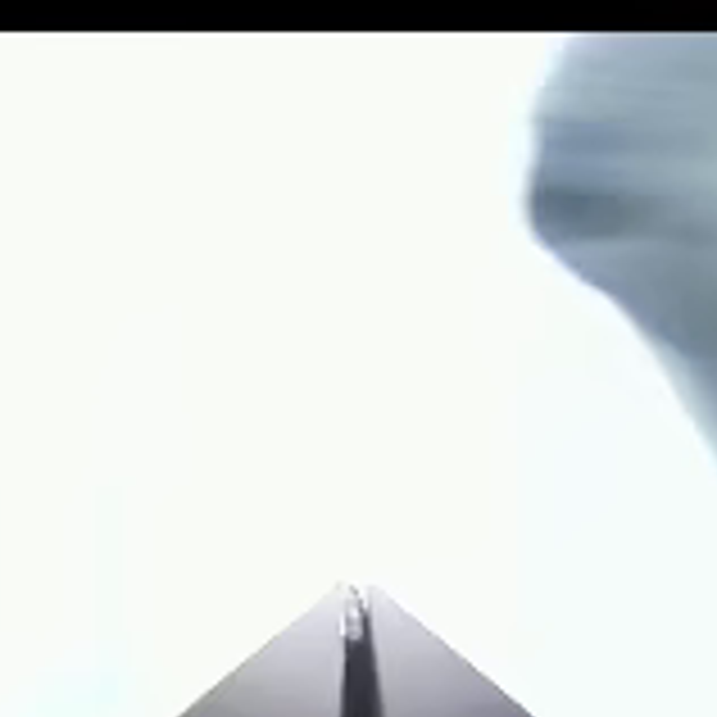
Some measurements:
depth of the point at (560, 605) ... 0.32 m
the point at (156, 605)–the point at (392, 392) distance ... 0.11 m
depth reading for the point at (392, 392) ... 0.32 m
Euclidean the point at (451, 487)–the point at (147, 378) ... 0.10 m
